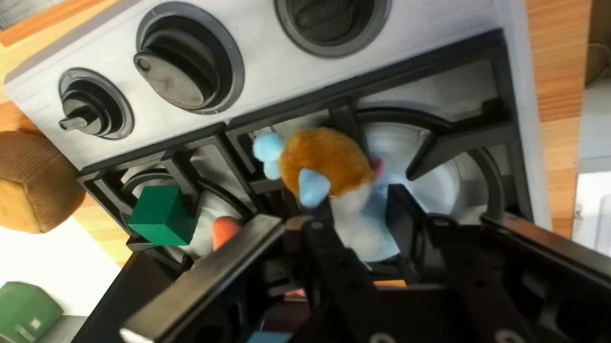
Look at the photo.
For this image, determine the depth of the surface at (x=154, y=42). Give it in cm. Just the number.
17.0
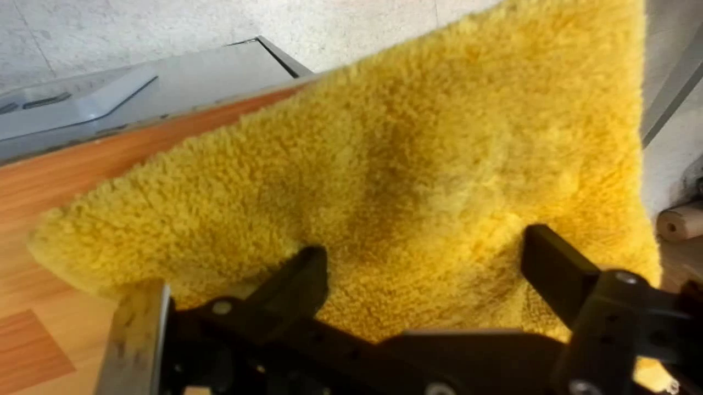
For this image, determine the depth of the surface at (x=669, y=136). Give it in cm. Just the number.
95.3
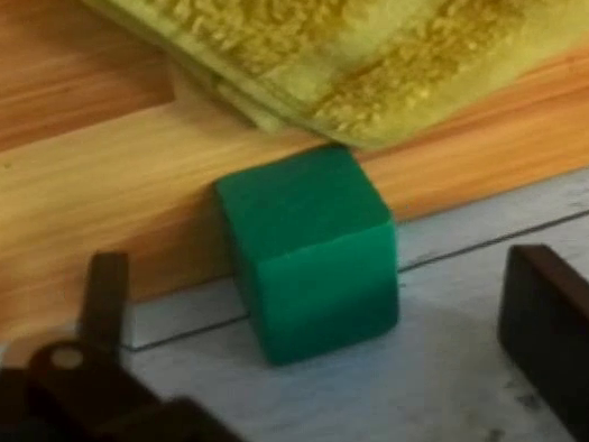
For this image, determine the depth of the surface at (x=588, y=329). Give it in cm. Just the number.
14.2
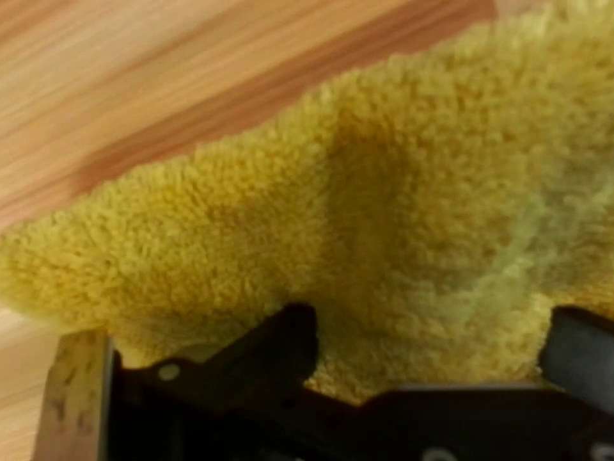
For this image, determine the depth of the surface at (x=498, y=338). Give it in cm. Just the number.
12.7
